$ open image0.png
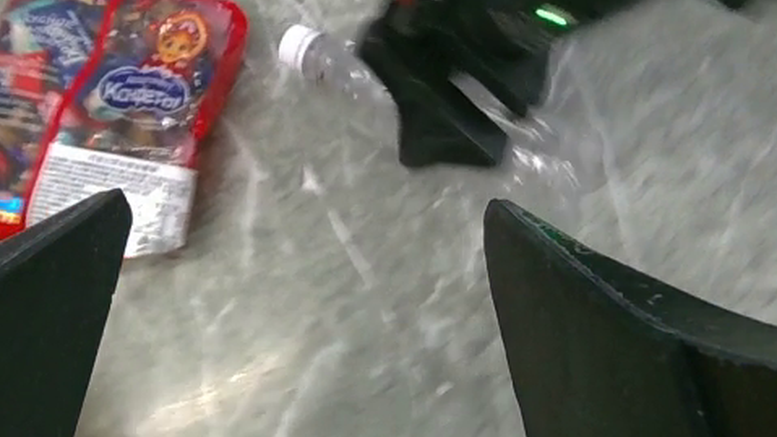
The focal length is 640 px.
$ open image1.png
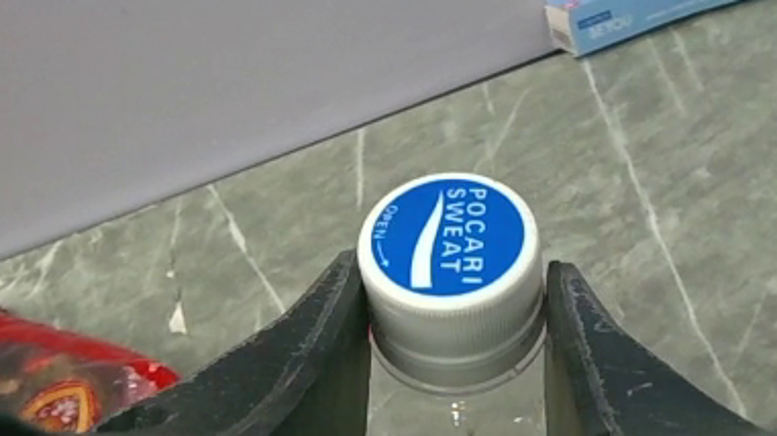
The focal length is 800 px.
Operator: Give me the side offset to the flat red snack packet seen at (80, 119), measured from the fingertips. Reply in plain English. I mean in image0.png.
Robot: 6.3 inches left to line up with the flat red snack packet seen at (80, 119).
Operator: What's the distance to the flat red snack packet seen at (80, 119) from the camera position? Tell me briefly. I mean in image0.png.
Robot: Roughly 16.3 inches from the viewpoint.
